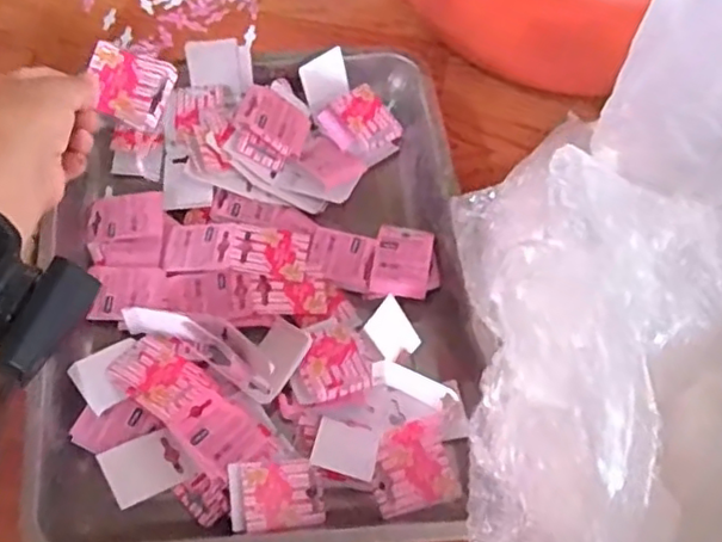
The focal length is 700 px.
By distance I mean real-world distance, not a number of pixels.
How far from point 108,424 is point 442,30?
1.655ft

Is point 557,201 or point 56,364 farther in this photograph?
point 56,364

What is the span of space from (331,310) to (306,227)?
81 mm

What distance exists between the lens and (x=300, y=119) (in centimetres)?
66.2

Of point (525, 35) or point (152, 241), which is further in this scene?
point (525, 35)

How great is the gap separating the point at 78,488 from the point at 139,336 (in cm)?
12.9

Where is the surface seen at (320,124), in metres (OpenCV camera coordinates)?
(-0.041, -0.134, 0.660)

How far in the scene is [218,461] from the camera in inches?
19.10

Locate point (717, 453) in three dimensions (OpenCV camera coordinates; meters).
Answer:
(0.187, 0.099, 0.405)

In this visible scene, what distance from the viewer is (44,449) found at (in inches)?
18.34

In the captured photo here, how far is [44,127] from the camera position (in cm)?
38.7

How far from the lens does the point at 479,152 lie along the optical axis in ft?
2.321

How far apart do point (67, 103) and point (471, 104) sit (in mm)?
448

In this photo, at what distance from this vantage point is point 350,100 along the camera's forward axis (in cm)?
67.1

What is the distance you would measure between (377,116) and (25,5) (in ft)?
1.320

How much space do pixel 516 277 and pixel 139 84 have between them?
272mm

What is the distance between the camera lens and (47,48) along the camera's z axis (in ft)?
2.357

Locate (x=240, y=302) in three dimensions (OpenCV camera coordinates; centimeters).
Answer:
(-10.0, 2.6, 56.5)

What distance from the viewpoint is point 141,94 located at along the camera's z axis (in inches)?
18.15

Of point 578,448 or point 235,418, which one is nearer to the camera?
point 578,448

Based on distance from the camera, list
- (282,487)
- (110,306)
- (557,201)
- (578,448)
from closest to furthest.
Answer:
(578,448), (557,201), (282,487), (110,306)

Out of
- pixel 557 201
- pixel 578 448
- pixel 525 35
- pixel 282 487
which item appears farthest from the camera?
pixel 525 35

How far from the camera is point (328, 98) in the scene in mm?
673
